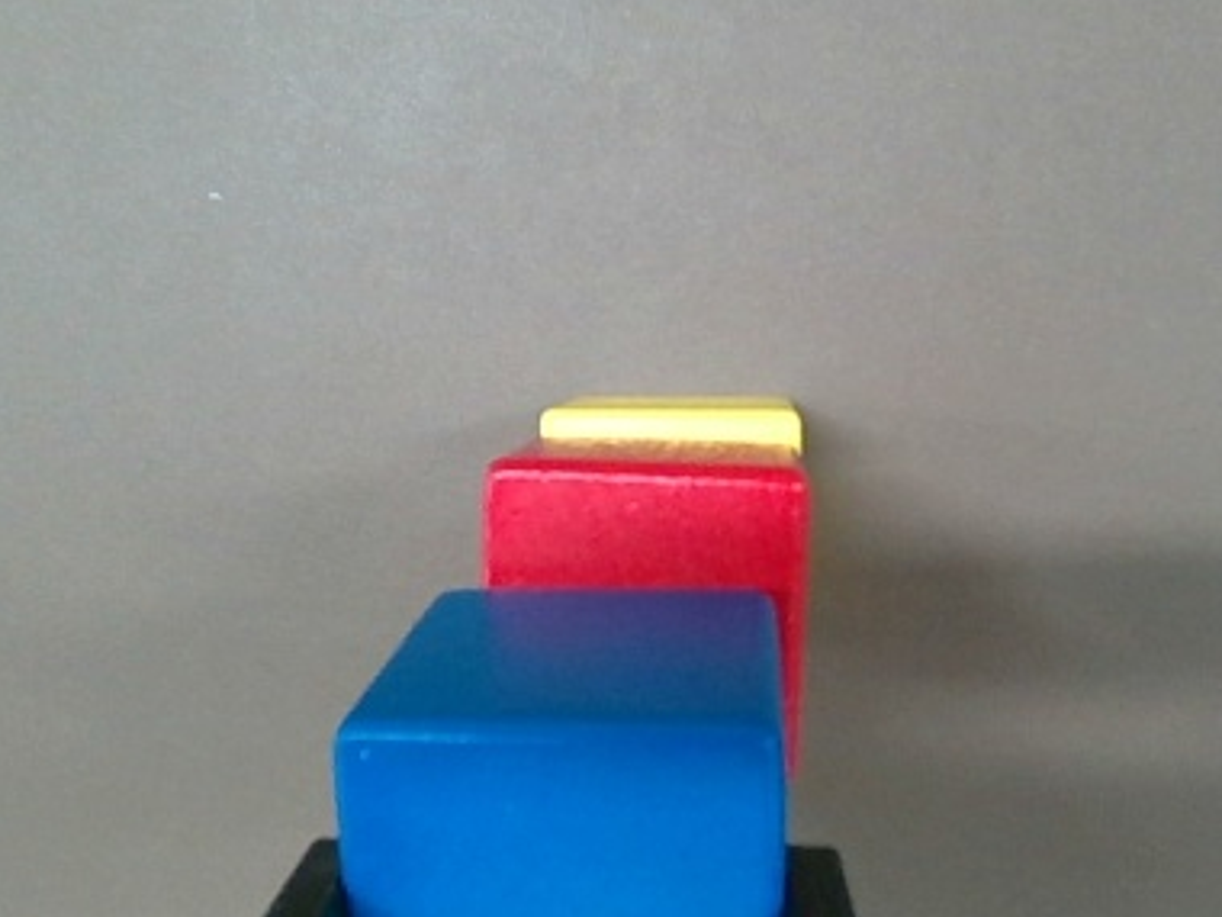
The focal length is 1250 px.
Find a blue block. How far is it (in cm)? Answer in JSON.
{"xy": [561, 764], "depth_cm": 13.8}
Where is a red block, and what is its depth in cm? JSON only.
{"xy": [689, 519], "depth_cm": 18.6}
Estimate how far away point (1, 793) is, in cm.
30.5
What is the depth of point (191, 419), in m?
0.29
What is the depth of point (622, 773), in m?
0.14
